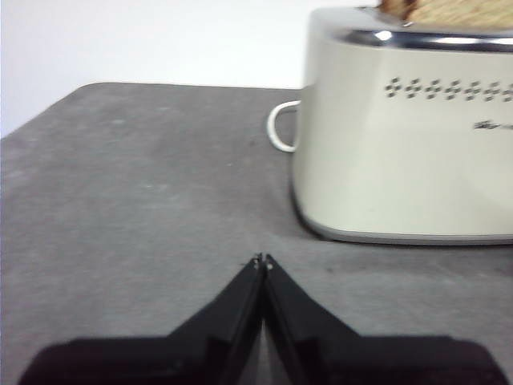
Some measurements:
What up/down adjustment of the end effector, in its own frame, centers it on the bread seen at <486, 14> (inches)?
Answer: 4.0 up
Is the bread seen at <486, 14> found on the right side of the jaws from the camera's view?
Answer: yes
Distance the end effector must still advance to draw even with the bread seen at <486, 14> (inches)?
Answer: 7.0
